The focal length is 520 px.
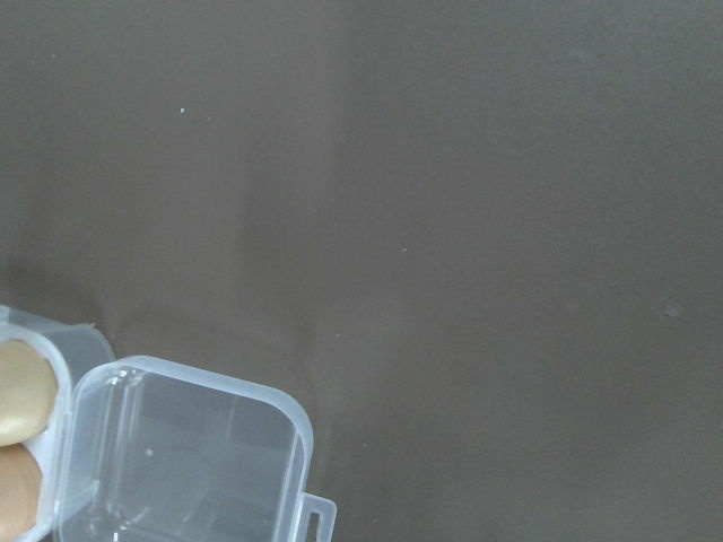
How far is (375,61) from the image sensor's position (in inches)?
8.48

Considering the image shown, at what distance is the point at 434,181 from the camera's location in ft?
0.699

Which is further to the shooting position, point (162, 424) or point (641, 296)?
point (162, 424)

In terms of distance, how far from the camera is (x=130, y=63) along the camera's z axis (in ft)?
0.792

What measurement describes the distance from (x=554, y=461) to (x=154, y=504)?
0.185 m

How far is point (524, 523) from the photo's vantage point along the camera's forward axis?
0.702ft

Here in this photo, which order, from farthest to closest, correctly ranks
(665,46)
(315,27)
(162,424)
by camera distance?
(162,424)
(315,27)
(665,46)

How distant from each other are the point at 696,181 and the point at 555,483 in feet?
0.421

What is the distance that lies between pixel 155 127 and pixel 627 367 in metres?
0.226

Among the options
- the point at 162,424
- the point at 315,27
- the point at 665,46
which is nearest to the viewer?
the point at 665,46

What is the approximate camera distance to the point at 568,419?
0.680 feet

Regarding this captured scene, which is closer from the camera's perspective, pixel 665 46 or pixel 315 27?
pixel 665 46

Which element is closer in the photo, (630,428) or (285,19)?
(630,428)

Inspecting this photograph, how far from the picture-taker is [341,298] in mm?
225

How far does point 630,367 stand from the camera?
201mm

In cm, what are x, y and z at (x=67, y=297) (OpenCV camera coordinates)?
(-14.6, 1.4, 25.8)

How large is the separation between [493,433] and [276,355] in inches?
3.88

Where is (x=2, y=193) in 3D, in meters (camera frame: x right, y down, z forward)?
(-0.182, -0.038, 0.263)

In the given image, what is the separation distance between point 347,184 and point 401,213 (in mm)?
26

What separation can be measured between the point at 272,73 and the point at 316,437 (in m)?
0.160

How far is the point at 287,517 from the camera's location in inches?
8.87

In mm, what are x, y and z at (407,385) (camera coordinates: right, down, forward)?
(19, 49, 221)

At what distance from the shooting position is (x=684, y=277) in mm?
194
